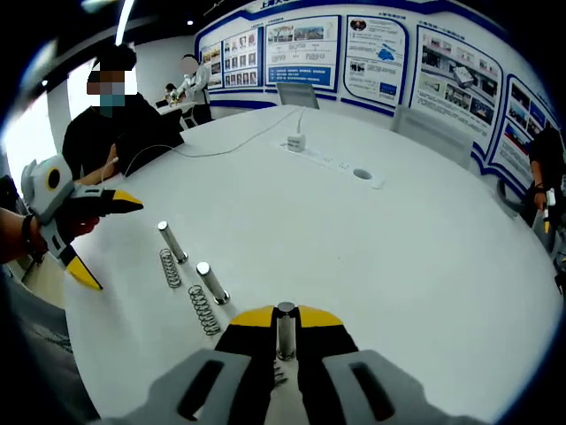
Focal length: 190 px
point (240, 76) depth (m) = 2.449
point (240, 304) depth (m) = 0.166
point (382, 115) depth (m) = 1.567
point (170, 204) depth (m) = 0.277
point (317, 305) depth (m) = 0.166
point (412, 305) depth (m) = 0.158
